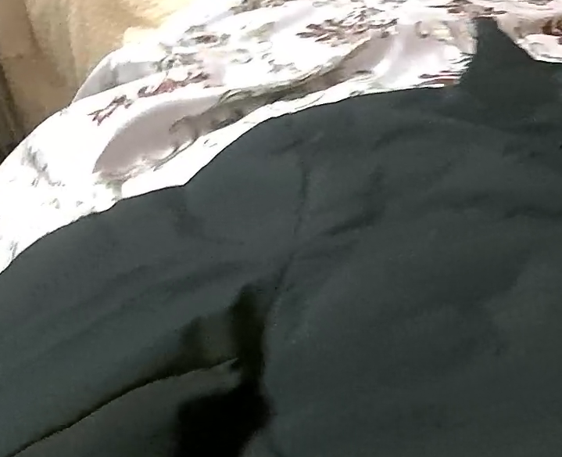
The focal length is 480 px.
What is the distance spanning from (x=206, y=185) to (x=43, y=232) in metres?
0.137

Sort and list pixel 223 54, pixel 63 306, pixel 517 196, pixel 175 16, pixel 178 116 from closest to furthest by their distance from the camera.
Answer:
1. pixel 63 306
2. pixel 517 196
3. pixel 178 116
4. pixel 223 54
5. pixel 175 16

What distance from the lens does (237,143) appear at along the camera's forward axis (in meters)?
0.344

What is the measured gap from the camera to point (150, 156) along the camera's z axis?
42.8 cm

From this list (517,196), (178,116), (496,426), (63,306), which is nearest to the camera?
(496,426)

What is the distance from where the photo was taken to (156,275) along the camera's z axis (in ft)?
0.747

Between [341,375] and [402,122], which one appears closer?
[341,375]

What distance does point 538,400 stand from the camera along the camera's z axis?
0.159 m

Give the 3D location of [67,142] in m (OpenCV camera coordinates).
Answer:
(-0.208, -0.094, 0.432)

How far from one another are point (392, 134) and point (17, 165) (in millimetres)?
380

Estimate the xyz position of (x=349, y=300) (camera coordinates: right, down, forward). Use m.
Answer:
(0.030, 0.032, 0.213)

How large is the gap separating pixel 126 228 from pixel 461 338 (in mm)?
194

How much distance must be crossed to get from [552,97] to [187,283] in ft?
0.955

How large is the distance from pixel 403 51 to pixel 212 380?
18.69 inches

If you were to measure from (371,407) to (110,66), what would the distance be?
570 mm

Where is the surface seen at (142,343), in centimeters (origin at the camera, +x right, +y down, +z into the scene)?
(-5.7, 4.3, 18.7)

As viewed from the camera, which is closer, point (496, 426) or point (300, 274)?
point (496, 426)

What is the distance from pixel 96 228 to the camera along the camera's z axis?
0.282 m

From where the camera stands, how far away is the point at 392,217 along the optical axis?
250mm

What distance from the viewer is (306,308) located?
0.702 feet

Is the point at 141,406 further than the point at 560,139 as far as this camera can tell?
No

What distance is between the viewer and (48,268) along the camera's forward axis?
253mm

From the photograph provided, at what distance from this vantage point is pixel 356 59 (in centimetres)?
51.7
